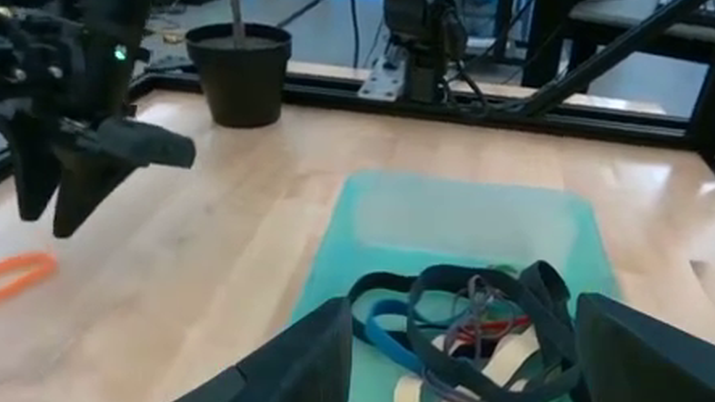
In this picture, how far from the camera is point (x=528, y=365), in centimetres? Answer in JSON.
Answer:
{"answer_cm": 30.1}
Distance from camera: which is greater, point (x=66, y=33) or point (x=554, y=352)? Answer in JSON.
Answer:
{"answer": "point (x=66, y=33)"}
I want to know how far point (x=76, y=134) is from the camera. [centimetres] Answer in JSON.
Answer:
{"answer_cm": 35.5}
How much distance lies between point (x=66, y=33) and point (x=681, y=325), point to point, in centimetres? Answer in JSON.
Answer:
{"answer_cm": 46.7}
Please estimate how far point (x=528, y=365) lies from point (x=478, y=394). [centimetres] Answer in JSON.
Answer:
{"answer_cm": 4.9}
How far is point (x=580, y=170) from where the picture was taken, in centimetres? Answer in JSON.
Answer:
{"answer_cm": 57.0}
